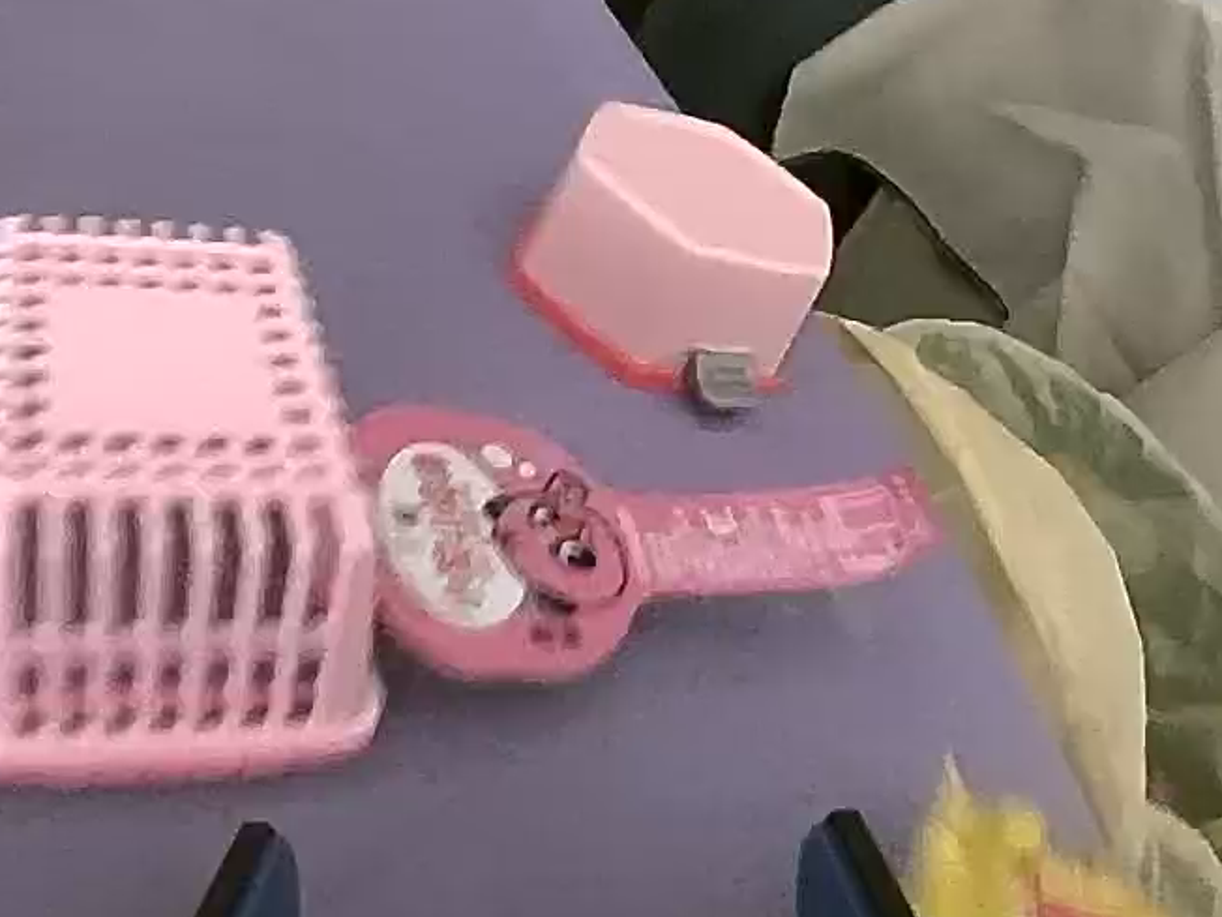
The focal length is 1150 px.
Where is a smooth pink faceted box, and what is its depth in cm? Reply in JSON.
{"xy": [677, 248], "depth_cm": 21.3}
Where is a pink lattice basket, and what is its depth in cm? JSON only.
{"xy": [134, 520], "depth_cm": 12.2}
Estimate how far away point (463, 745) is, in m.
0.164
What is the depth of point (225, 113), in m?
0.243
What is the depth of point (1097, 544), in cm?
23.0
